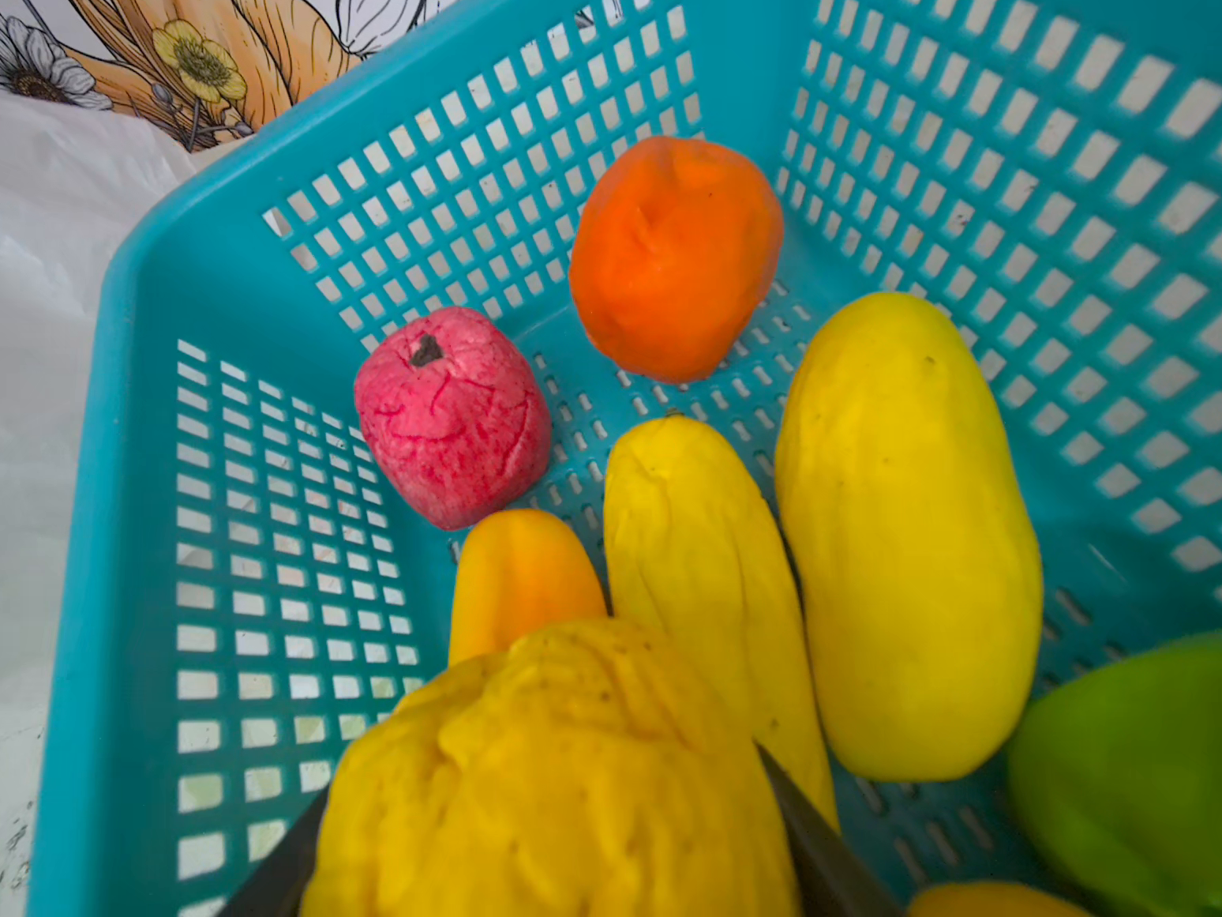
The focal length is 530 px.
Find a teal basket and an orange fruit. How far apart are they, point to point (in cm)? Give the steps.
Teal basket: pixel (120, 477), depth ≈ 12.8 cm
Orange fruit: pixel (675, 256), depth ≈ 15.4 cm
Offset in the image plane ≈ 15.2 cm
Depth offset = 15.4 - 12.8 = 2.6 cm
Distance = √(offset in the image plane² + depth offset²) = √(15.2² + 2.6²) = 15.4 cm
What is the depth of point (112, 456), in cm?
13.1
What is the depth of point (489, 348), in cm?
17.1
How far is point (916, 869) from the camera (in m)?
0.132
